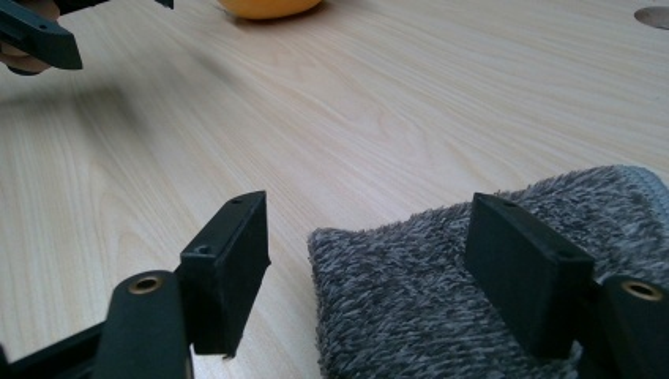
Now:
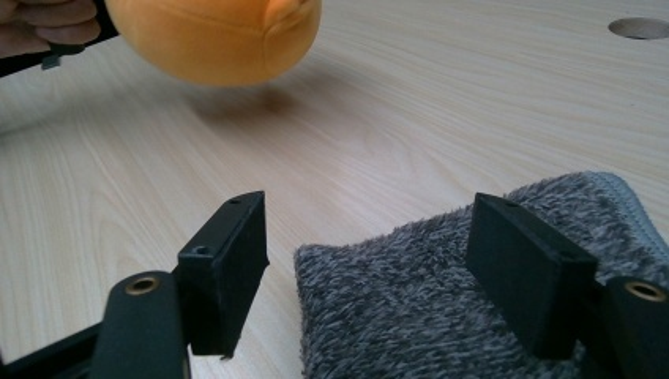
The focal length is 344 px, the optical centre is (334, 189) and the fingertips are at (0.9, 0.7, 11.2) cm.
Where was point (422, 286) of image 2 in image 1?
[442, 277]
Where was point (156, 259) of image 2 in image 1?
[160, 235]
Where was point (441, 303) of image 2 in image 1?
[463, 296]
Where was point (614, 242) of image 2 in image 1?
[646, 240]
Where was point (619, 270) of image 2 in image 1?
[649, 270]
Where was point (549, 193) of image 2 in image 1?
[579, 186]
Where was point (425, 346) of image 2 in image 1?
[448, 340]
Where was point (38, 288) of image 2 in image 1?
[36, 260]
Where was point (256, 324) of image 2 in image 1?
[265, 307]
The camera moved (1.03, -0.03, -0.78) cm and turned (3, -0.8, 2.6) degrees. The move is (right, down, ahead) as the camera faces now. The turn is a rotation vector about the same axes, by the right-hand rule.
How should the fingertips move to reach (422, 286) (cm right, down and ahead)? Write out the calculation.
In image 1: (442, 277)
Lens distortion: small
Without the rotation = (442, 277) rotated by (-3, 0.8, -2.6) degrees = (453, 292)
Disparity in x = 453 - 422 = 31 px
Pixels from centre = 453 - 334 = 119 px
Depth = (focal length × move right - pixels from centre × move ahead) / disparity = (344 × 1.03 - 119 × (-0.78)) / 31 = (354.32 - (-92.82)) / 31 = 447.14 / 31 = 14.4 cm
Right of the camera = (x - centre x) × depth / focal length = (422 - 334) × 14.4 / 344 = 3.7 cm
Down from the camera = (y - centre y) × depth / focal length = (286 - 189) × 14.4 / 344 = 4.1 cm
Offset = (right, down, depth) - fingertips = (3.7, 4.1, 14.4) - (0.9, 0.7, 11.2) = (2.8, 3.4, 3.2) cm
Between the fingers? no
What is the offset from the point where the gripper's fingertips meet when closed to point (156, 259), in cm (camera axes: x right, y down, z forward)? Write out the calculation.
In image 1: (160, 235)
Lens distortion: small
Without the rotation = (160, 235) rotated by (-3, 0.8, -2.6) degrees = (167, 261)
Disparity in x = 167 - 156 = 11 px
Pixels from centre = 167 - 334 = -167 px
Depth = (focal length × move right - pixels from centre × move ahead) / disparity = (344 × 1.03 - (-167) × (-0.78)) / 11 = (354.32 - 130.26) / 11 = 224.06 / 11 = 20.4 cm
Right of the camera = (x - centre x) × depth / focal length = (156 - 334) × 20.4 / 344 = -10.6 cm
Down from the camera = (y - centre y) × depth / focal length = (259 - 189) × 20.4 / 344 = 4.2 cm
Offset = (right, down, depth) - fingertips = (-10.6, 4.2, 20.4) - (0.9, 0.7, 11.2) = (-11.5, 3.5, 9.2) cm
Between the fingers? no
